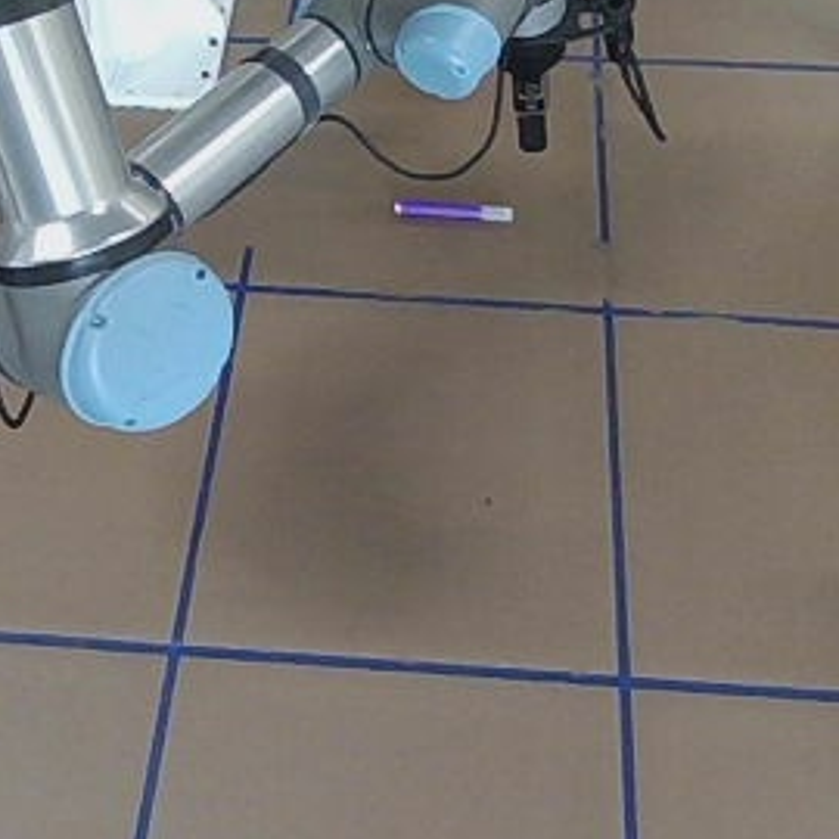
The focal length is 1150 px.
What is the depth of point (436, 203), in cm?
131.9
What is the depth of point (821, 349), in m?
1.21
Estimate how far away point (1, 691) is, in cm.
100.3
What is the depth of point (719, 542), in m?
1.08
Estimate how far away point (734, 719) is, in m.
0.99
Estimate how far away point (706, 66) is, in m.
1.46
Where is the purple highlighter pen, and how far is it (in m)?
(405, 206), 1.315 m
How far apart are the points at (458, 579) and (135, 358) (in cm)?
48.1
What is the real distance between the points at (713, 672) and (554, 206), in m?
0.55
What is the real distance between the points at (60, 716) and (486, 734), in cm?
36.6
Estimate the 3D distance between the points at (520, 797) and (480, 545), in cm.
22.6
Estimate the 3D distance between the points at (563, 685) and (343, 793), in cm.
21.2
